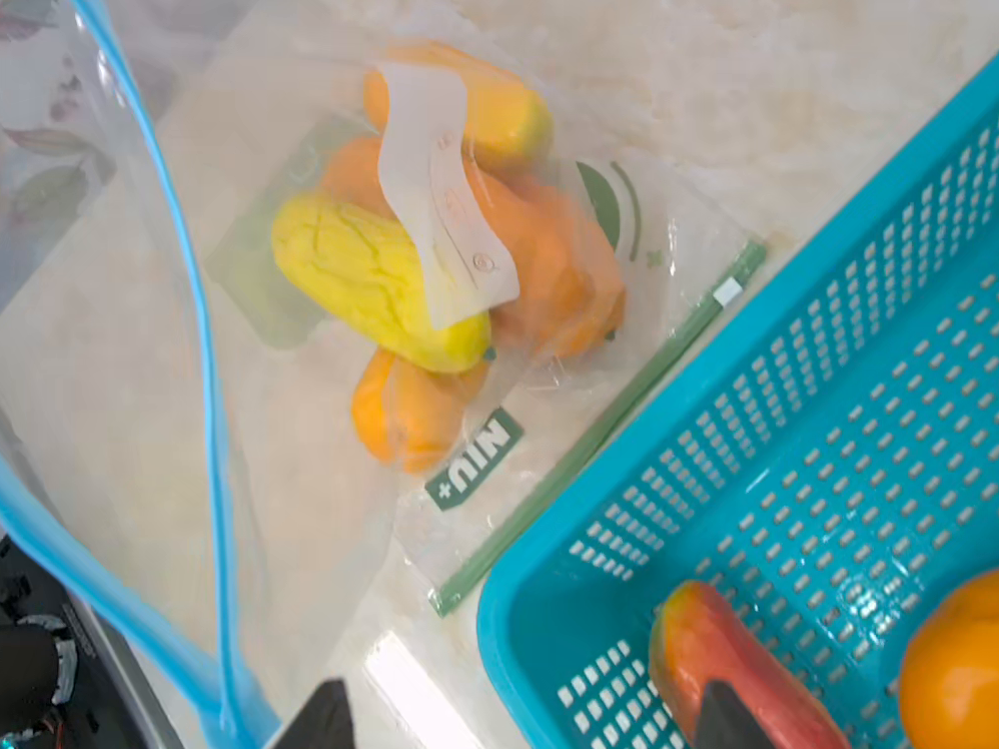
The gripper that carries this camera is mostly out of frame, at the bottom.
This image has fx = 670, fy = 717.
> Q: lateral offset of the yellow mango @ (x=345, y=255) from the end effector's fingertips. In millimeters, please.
76 mm to the left
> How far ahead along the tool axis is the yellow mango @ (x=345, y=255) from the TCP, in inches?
approx. 7.4 in
